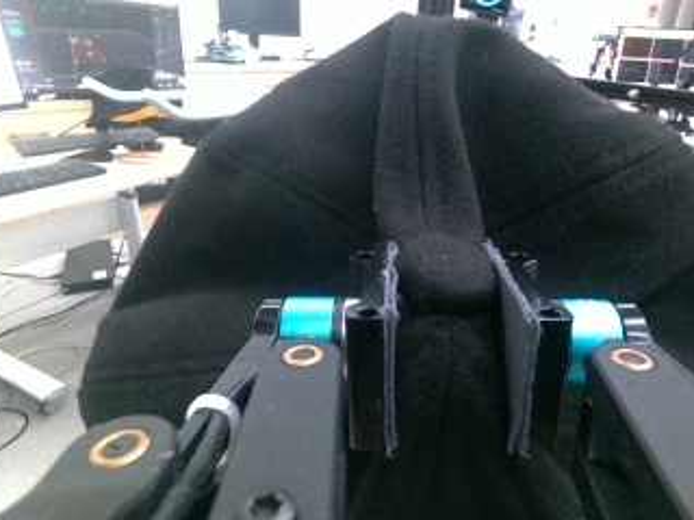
distance camera the spot at (168, 137)
(Unit: cm) Use a full sentence.
The z-distance from the camera to the spot at (168, 137) is 180 centimeters.
Depth reading at the cap at (538, 185) in cm? Use a full sentence.
The estimated depth of the cap at (538, 185) from the camera is 16 centimeters.
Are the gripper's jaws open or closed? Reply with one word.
Open
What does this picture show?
A robot gripper with two padded jaws is positioned around part of a black fabric item, with desks, keyboards and monitors in the background.
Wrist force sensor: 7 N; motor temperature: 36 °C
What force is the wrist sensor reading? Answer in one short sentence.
The wrist force sensor reads 7 N.
If I drew a straight line from the spot at (168, 137) to the cap at (538, 185), how long would it be in cm? Use a full sentence.
The distance from the spot at (168, 137) to the cap at (538, 185) is 184 centimeters.
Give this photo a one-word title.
Robotics
Can you tell how far the spot at (480, 141) is from the camera in cm? Use a full sentence.
The camera sees the spot at (480, 141) at a depth of 17 centimeters.
